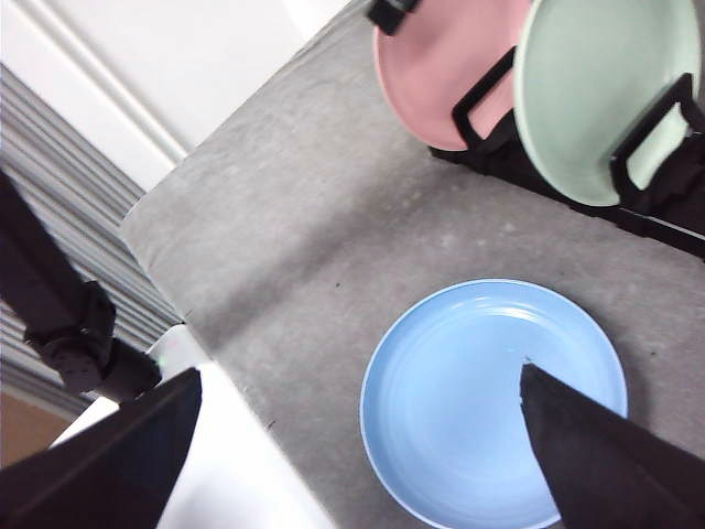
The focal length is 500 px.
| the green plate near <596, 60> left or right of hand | right |
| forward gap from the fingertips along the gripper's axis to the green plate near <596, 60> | 32.5 cm |
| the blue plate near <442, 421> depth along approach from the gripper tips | 21.6 cm |
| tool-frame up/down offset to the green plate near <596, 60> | up by 7.9 cm |
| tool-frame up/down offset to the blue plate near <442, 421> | down by 18.6 cm |
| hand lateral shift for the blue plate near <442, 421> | right by 6.3 cm |
